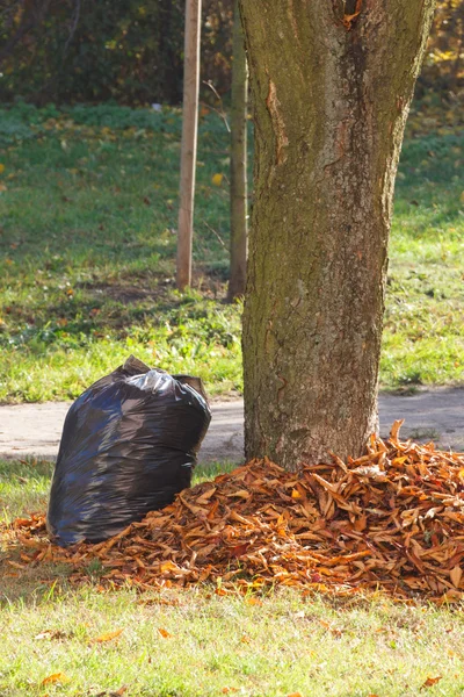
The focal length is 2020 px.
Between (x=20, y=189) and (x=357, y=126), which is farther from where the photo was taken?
(x=20, y=189)

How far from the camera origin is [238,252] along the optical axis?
19.8m

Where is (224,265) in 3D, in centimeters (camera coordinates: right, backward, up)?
(-8, -2200, 90)

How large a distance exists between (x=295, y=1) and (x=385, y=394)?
7.80m

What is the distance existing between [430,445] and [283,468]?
1008 mm

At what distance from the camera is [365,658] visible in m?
6.55

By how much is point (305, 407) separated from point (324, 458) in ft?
0.89

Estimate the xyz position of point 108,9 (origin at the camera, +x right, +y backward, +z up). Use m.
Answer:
(-2.03, -33.25, 5.57)

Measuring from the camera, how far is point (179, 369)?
55.0 ft

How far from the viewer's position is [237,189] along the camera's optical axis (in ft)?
65.0

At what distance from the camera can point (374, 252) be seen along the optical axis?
29.5ft

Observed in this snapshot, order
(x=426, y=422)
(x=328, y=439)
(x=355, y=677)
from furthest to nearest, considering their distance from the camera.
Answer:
(x=426, y=422), (x=328, y=439), (x=355, y=677)

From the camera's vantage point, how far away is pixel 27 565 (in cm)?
870

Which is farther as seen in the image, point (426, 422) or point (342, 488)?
point (426, 422)

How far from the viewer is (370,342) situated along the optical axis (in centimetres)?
908

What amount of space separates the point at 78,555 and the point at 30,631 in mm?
1706

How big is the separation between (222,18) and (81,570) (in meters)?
26.5

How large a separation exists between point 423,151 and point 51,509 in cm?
2290

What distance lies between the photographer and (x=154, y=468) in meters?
9.21

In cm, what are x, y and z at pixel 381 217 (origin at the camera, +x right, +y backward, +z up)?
(66, -899, 58)

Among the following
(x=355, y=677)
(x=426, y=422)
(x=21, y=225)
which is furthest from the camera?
(x=21, y=225)

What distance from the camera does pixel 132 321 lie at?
1902cm

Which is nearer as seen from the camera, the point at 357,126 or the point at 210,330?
the point at 357,126
